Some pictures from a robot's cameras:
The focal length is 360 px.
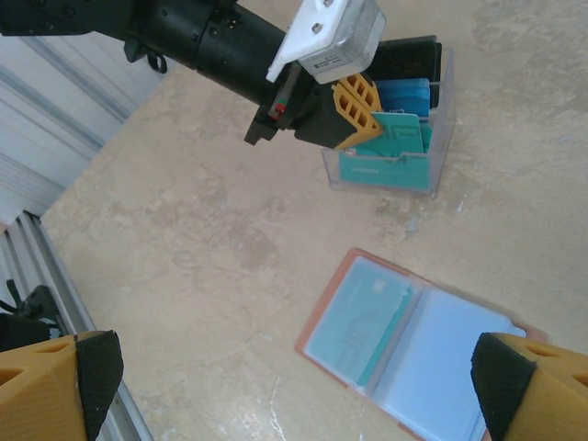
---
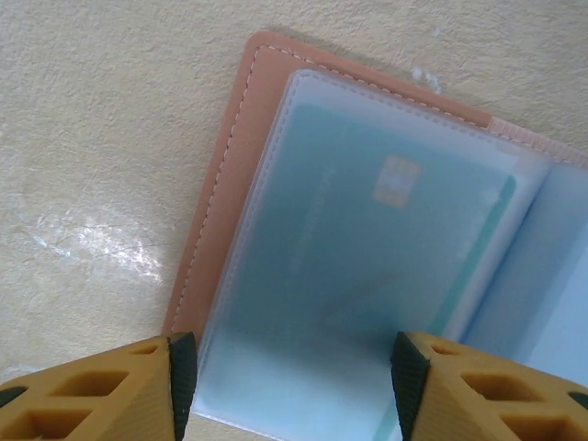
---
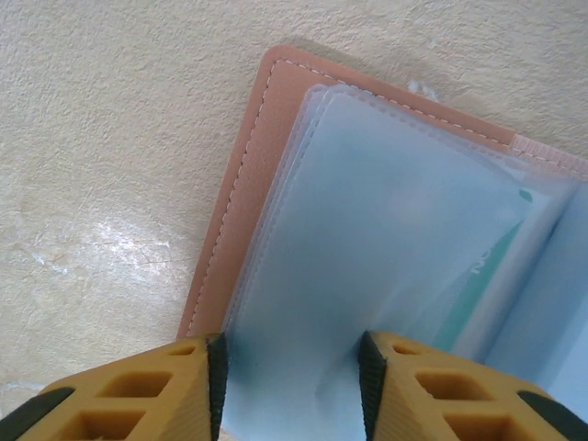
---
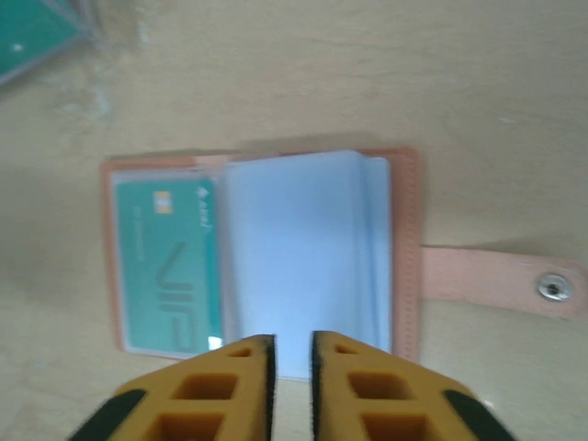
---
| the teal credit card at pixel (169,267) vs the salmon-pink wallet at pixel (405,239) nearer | The salmon-pink wallet. |
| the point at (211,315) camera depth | 17.1 cm. |
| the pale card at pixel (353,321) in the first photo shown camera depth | 29.7 cm. |
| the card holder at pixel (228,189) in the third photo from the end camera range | 9.3 cm. |
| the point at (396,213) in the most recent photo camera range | 15.2 cm. |
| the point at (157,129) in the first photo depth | 58.4 cm. |
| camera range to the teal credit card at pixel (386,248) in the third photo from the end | 8.7 cm. |
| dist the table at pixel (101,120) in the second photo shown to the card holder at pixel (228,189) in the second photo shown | 3.6 cm. |
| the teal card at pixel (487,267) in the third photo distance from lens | 8.4 cm. |
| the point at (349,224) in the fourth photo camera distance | 14.9 cm. |
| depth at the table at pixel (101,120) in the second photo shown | 9.0 cm. |
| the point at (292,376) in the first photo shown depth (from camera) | 30.8 cm. |
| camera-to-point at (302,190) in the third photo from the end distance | 8.4 cm. |
